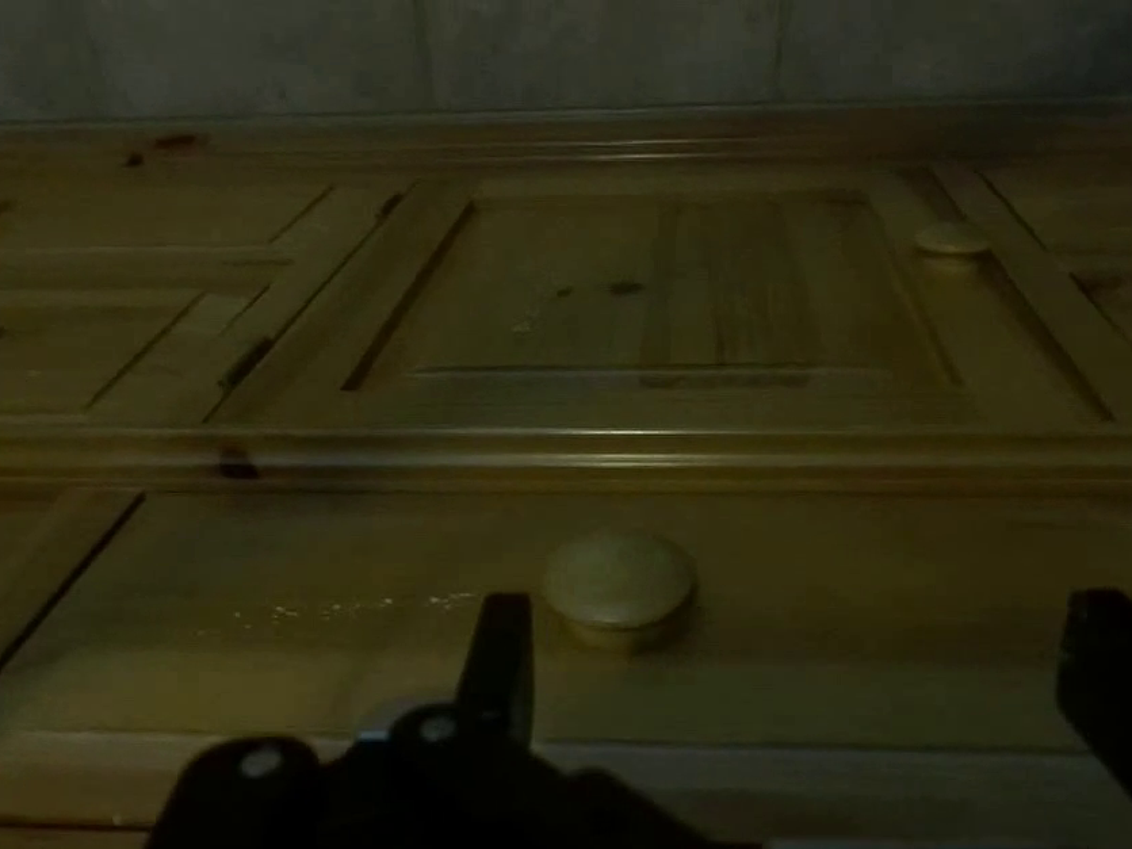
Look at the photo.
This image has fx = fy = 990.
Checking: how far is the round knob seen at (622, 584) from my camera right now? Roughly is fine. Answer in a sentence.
Seen from the camera, the round knob seen at (622, 584) lies at a depth of 29 centimeters.
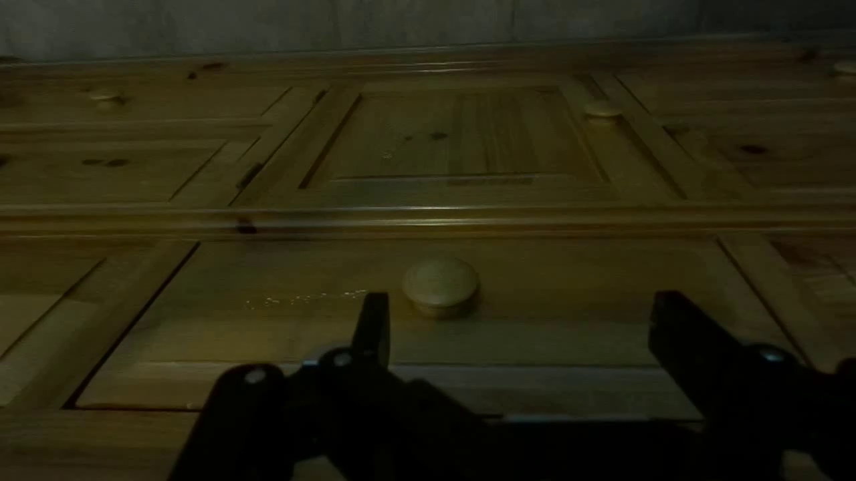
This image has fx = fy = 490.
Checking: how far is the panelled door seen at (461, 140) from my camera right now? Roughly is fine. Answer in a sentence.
Seen from the camera, the panelled door seen at (461, 140) lies at a depth of 53 centimeters.
